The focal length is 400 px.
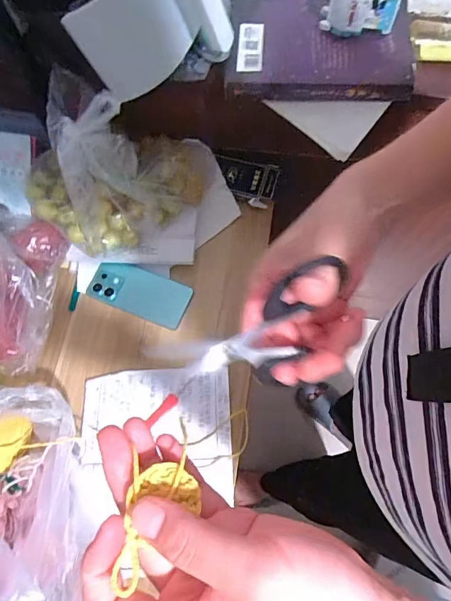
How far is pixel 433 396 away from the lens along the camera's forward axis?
0.251 metres

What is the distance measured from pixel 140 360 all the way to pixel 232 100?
41.3cm

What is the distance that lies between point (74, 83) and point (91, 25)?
0.348 ft

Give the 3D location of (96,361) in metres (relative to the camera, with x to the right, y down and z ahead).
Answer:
(-0.208, 0.099, 0.645)

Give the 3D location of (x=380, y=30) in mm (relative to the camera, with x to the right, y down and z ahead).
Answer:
(197, -344, 510)

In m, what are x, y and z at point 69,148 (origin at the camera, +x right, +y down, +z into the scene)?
(-0.188, -0.183, 0.483)

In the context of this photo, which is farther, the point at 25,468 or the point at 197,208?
the point at 197,208

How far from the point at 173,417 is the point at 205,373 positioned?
7.5 centimetres

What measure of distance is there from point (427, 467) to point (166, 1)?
0.559 metres

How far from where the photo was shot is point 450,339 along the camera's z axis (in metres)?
0.238

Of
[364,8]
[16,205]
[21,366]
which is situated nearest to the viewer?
[364,8]

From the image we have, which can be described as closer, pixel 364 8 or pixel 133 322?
pixel 364 8

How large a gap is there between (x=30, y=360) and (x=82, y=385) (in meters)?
0.084

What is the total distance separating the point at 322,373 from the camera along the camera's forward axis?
242mm

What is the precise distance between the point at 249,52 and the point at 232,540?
1.825ft

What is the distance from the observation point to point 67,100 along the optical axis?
507mm

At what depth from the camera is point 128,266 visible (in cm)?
64.9

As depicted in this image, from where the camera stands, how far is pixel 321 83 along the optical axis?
1.663 feet

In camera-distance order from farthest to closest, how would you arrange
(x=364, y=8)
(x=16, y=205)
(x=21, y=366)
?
1. (x=16, y=205)
2. (x=21, y=366)
3. (x=364, y=8)

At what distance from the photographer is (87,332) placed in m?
0.646

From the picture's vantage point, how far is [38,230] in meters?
0.591

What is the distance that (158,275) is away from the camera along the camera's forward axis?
648 millimetres

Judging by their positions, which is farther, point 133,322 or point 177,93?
point 133,322
